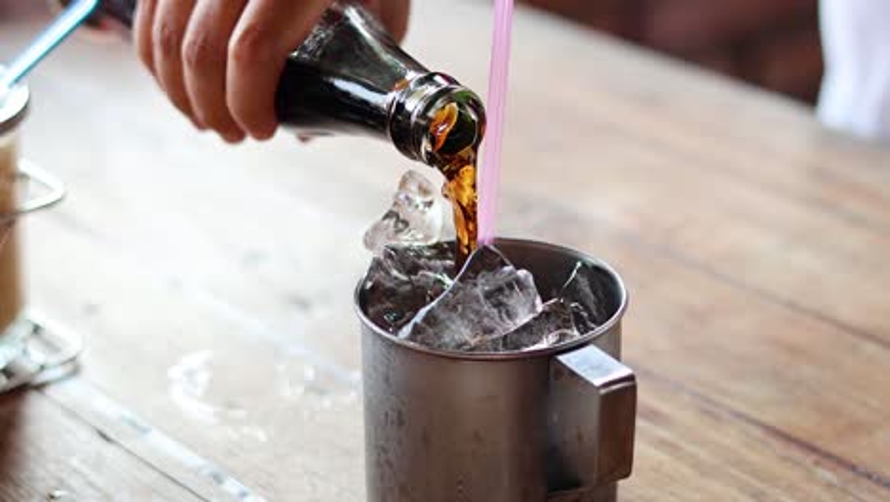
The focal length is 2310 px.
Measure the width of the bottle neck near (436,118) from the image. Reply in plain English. The bottle neck near (436,118) has a width of 3.1 centimeters.
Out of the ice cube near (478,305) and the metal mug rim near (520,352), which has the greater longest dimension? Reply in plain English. Comparing the ice cube near (478,305) and the metal mug rim near (520,352), the one that measures more along its longest axis is the metal mug rim.
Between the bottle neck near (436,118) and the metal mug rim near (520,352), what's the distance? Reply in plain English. The vector from the bottle neck near (436,118) to the metal mug rim near (520,352) has a length of 11.2 centimeters.
